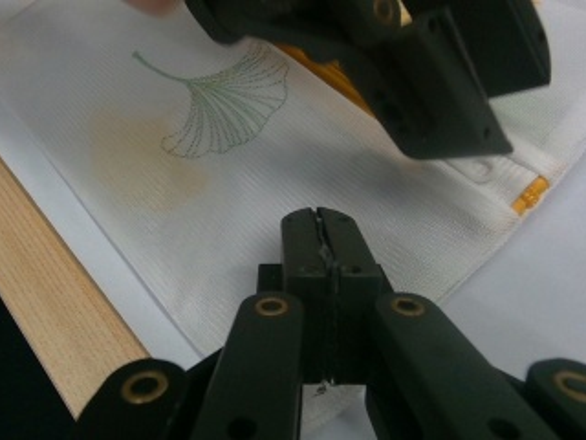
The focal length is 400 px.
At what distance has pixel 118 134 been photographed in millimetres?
148

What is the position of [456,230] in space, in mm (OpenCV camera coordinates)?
(48, 3, 118)

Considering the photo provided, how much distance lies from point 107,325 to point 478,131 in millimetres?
126

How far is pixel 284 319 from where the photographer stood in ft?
0.213

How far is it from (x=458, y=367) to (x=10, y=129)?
0.178m

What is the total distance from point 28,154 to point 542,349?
181mm

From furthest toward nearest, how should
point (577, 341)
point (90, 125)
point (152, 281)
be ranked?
point (90, 125), point (152, 281), point (577, 341)

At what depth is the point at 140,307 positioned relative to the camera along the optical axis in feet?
0.400

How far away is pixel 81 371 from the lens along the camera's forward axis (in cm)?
12.8

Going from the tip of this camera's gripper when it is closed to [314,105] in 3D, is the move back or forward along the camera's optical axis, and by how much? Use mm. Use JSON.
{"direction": "forward", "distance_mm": 28}

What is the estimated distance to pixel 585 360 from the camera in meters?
0.101

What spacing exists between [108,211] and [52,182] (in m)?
0.028

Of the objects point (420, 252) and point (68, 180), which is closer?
point (420, 252)

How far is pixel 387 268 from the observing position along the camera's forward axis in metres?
0.116

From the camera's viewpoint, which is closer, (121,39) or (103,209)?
(103,209)

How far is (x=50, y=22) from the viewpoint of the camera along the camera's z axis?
0.577 feet

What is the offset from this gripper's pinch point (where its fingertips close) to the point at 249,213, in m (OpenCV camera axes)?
(-0.019, -0.009, 0.016)

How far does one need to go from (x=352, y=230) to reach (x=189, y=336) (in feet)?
0.199

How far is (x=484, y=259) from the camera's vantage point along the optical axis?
11.3cm

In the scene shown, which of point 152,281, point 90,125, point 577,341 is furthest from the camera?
point 90,125

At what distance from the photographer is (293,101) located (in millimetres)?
142

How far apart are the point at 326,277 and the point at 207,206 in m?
0.069

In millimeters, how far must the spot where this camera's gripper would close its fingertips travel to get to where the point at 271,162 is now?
36

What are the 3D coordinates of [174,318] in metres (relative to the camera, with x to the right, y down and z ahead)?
(-0.036, 0.030, 0.119)

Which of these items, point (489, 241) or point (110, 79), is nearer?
point (489, 241)

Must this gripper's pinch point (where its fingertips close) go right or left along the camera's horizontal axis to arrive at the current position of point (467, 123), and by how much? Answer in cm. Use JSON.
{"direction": "right", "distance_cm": 3.6}

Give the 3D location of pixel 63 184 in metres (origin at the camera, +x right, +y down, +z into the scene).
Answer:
(-0.084, -0.013, 0.142)
